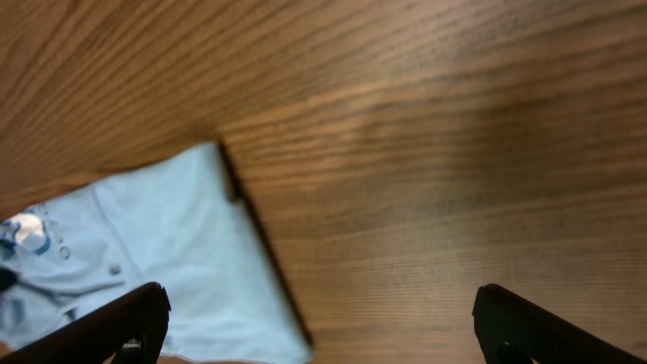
[INFO] finger-to-cloth at pixel (149, 226) gap: 9.3in
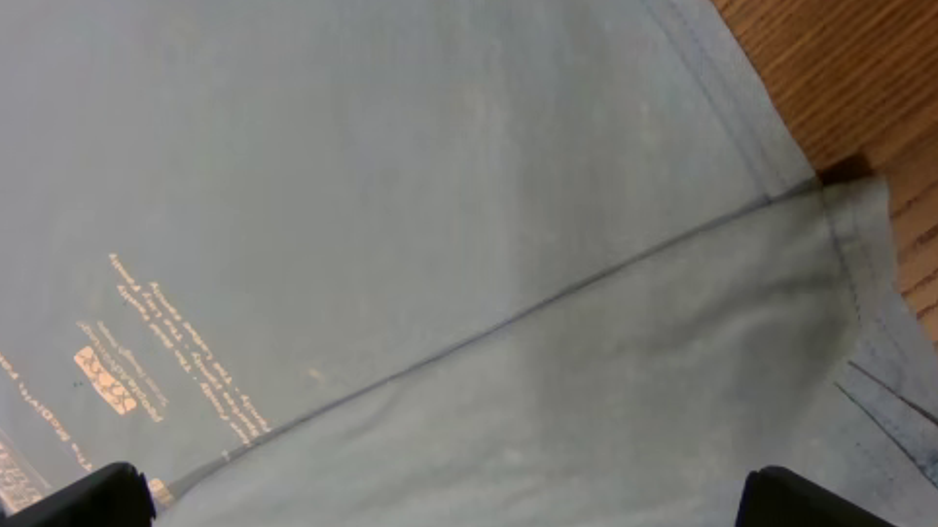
[INFO] finger-to-cloth at pixel (335, 222) gap: 6.7in
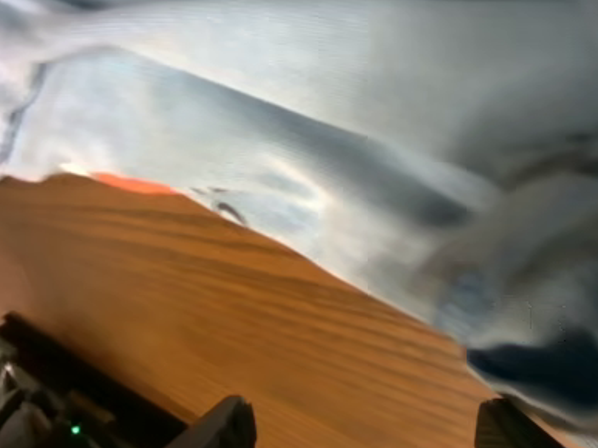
[INFO] finger-to-cloth at pixel (541, 142) gap: 2.4in
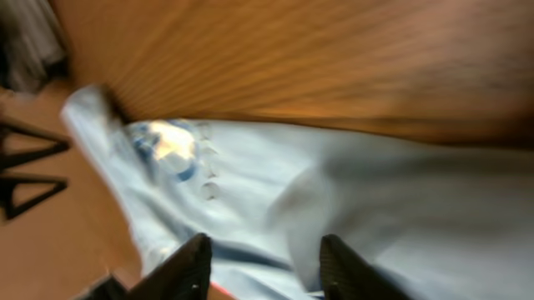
[INFO] finger-to-grey garment at pixel (427, 205) gap: 3.1in
